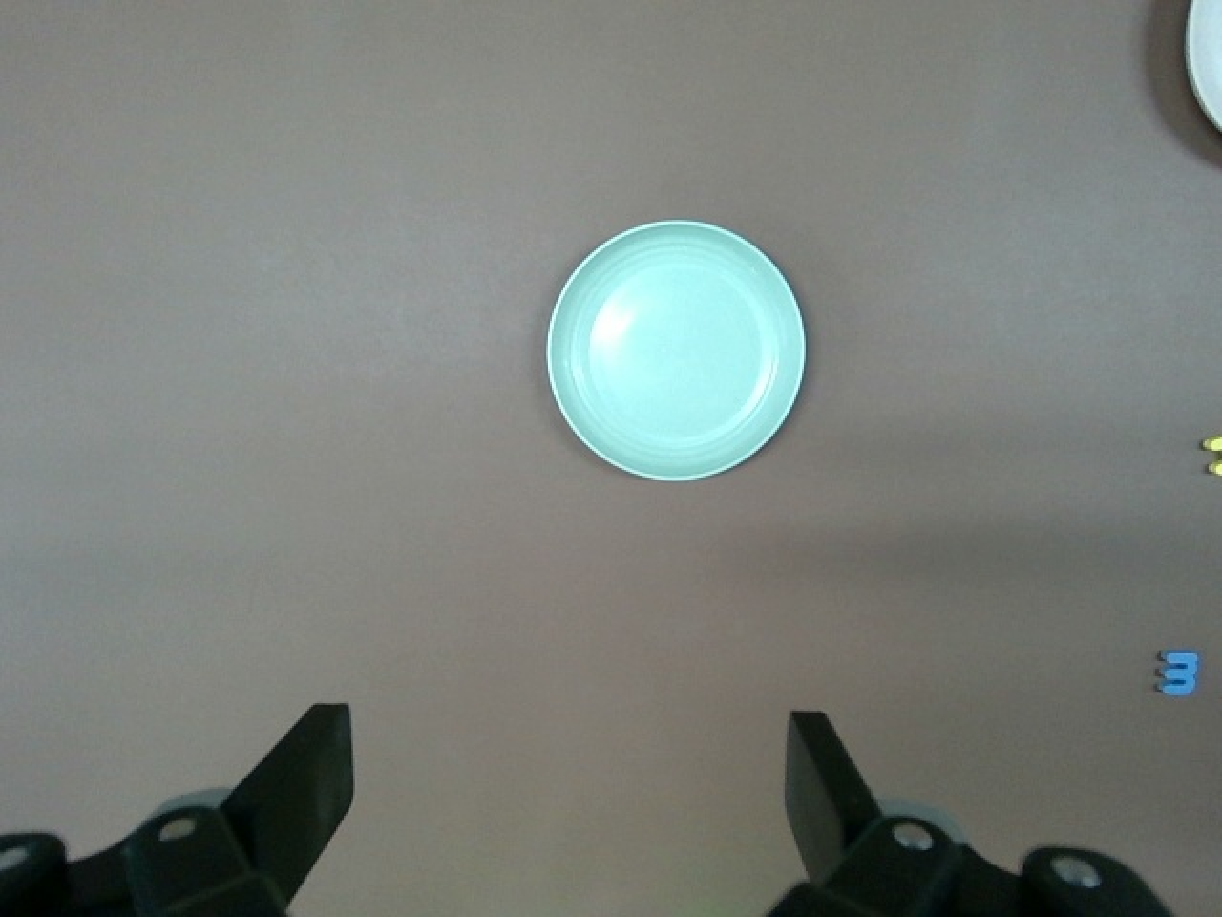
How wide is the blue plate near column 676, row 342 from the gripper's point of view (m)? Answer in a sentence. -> The width of the blue plate near column 676, row 342 is 0.20 metres.
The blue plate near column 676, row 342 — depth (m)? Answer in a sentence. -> From where the picture was taken, the blue plate near column 676, row 342 is about 0.59 metres away.
